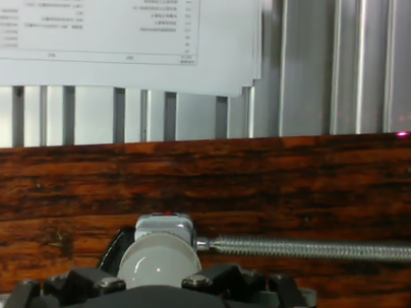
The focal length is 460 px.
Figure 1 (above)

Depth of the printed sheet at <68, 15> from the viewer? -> 34 centimeters
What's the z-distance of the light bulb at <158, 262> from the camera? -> 22 centimeters
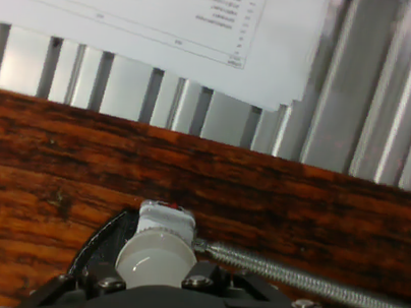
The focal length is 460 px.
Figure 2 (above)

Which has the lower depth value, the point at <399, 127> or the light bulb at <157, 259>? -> the light bulb at <157, 259>
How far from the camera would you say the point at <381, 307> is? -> 35 centimeters
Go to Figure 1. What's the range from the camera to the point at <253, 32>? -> 35 centimeters
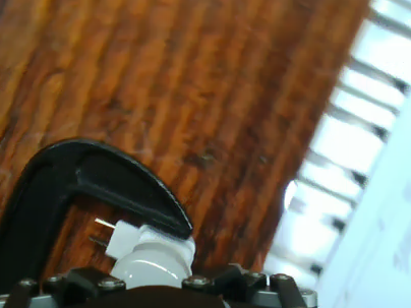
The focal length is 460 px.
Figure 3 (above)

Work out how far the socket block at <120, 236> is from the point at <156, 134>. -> 8 centimeters
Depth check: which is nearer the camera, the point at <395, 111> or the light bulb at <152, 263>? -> the light bulb at <152, 263>
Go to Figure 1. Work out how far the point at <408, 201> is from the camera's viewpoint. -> 36 centimeters
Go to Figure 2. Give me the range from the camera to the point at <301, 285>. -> 35 centimeters
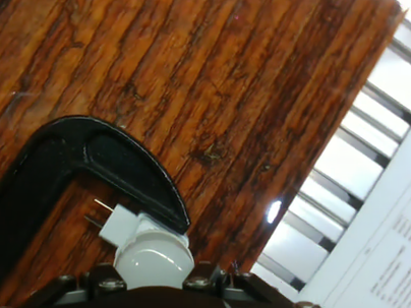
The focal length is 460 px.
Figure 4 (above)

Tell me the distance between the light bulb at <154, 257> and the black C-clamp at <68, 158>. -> 14 centimeters
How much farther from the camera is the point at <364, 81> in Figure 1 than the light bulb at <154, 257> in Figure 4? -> 13 centimeters
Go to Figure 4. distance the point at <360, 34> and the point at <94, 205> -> 25 centimeters
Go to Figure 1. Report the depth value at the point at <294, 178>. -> 36 centimeters
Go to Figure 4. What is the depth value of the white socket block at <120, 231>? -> 34 centimeters
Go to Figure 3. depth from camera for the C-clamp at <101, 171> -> 34 centimeters
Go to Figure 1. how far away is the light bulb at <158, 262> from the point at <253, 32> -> 20 centimeters
